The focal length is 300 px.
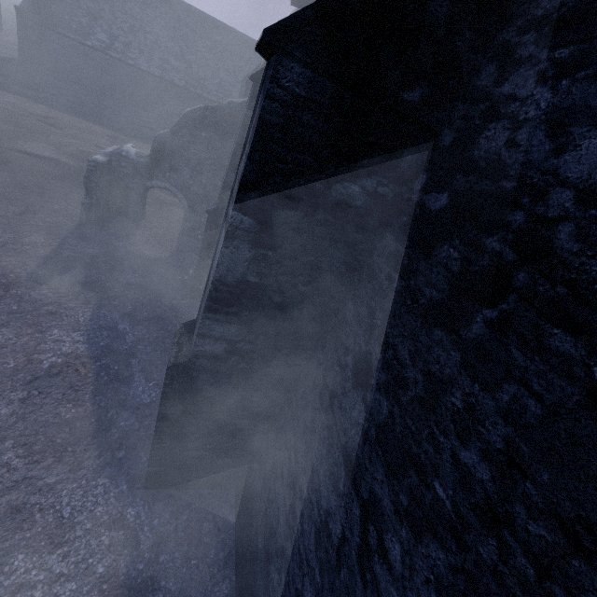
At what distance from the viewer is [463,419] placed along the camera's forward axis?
133 cm

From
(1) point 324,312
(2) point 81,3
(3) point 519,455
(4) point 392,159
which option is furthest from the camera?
(2) point 81,3

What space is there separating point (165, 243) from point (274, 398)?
7405mm

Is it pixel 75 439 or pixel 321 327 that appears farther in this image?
pixel 75 439

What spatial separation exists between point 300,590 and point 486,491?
6.13 feet

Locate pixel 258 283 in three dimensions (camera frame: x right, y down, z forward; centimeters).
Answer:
(-31, -12, 234)

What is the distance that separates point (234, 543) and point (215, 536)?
0.81 feet

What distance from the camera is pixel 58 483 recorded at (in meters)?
3.55

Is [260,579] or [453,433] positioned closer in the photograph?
[453,433]

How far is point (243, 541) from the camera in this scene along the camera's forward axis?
3471 mm

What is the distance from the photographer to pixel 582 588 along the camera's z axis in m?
0.87

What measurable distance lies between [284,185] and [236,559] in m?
4.24

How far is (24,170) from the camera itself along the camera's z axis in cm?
937

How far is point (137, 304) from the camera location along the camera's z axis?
647 centimetres

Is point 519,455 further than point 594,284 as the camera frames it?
Yes

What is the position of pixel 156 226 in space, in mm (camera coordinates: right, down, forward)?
(-4613, -2344, 9680)

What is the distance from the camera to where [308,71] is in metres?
1.60

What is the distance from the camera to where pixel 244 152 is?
6.72ft

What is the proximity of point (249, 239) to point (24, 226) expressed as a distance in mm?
8119

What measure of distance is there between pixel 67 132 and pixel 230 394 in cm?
1690

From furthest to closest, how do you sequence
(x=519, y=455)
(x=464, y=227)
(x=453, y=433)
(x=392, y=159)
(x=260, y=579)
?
(x=260, y=579)
(x=392, y=159)
(x=464, y=227)
(x=453, y=433)
(x=519, y=455)

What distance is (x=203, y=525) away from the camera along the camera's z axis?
376 centimetres

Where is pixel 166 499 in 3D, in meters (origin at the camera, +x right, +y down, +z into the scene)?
(-1.69, 2.58, 3.83)
